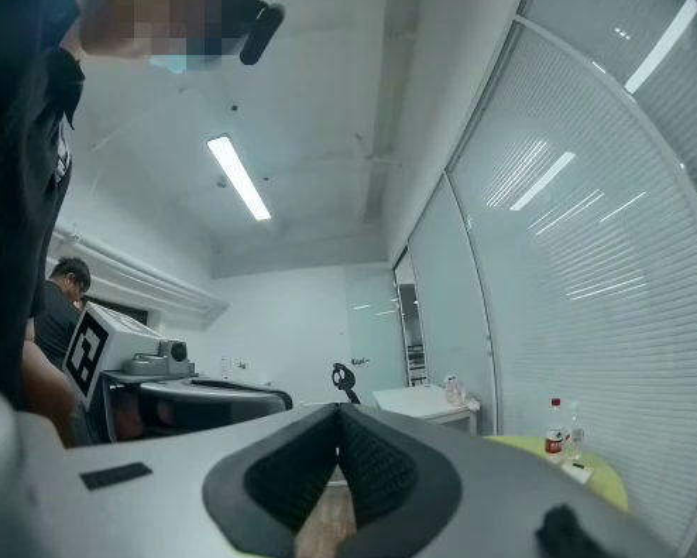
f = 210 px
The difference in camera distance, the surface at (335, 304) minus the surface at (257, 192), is 1.12 meters.
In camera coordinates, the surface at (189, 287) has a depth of 2.43 meters.
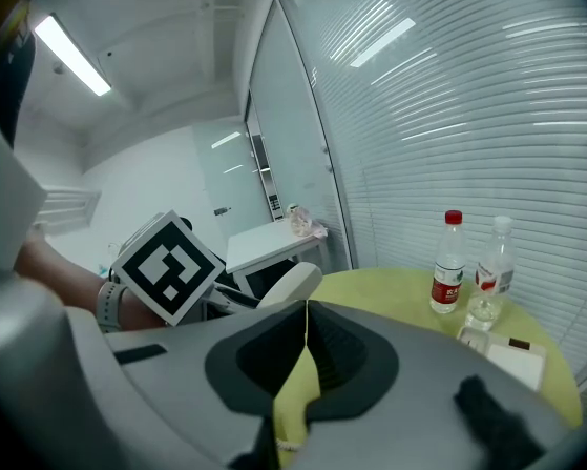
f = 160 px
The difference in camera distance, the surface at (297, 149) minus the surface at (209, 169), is -1.28 meters.
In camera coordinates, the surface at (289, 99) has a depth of 0.78 meters.
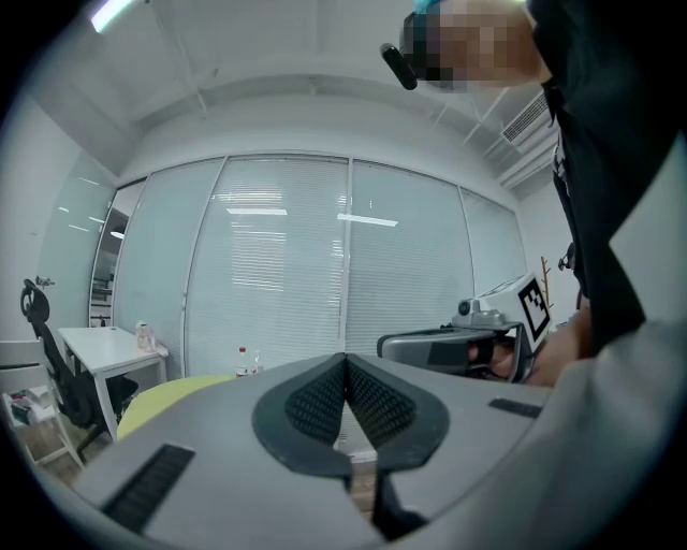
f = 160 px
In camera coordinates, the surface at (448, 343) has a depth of 0.12 meters.
